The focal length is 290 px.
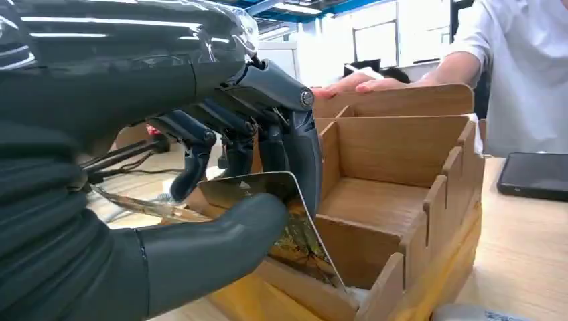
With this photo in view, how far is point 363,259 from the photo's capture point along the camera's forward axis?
137 mm

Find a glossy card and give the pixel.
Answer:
(258, 190)

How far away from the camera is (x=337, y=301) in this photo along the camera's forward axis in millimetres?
109

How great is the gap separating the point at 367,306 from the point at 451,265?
0.285 ft

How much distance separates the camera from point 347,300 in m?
0.106

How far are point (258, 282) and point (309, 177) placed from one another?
6.2 centimetres

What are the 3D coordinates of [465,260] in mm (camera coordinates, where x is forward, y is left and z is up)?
(184, -112, -61)

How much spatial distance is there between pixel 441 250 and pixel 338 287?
6.7 cm

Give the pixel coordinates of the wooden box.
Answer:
(395, 153)

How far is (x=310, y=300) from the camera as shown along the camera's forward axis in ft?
0.395

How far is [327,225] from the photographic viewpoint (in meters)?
0.142

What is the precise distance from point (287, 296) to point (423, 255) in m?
0.064

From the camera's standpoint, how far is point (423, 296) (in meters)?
0.136

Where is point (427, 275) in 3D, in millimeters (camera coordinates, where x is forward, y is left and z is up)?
(136, -65, -52)

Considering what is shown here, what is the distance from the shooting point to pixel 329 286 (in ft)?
0.375

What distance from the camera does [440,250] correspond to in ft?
0.475
